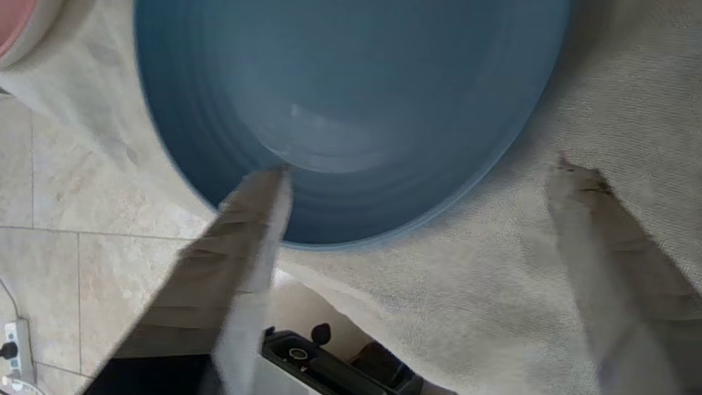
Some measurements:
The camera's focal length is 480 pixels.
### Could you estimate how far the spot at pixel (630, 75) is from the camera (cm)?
13.4

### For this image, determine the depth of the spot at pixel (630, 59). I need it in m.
0.134

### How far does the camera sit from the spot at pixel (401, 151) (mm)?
187

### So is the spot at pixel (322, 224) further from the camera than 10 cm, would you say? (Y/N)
Y

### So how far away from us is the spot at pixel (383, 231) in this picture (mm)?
180

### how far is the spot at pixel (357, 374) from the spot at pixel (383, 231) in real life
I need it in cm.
42.2

